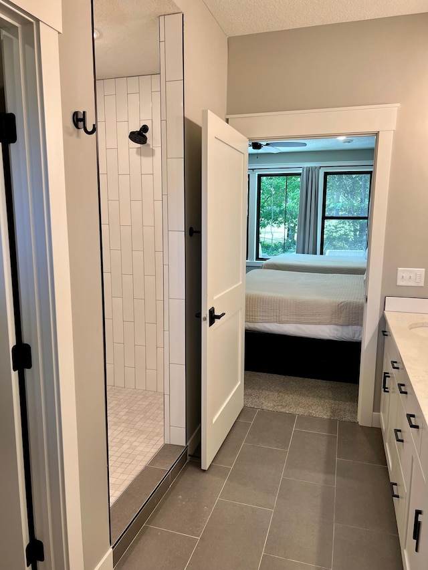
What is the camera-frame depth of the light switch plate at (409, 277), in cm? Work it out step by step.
Opposite edges: (396, 277), (424, 277)
Physical size parallel to the image plane ≈ 18.3 cm
Apparent size = 424 − 396 = 28 px
Focal length ≈ 420 px
Distance from the camera = focal length × physical size ÷ apparent size = 420 × 18.3 ÷ 28 = 274.5 cm
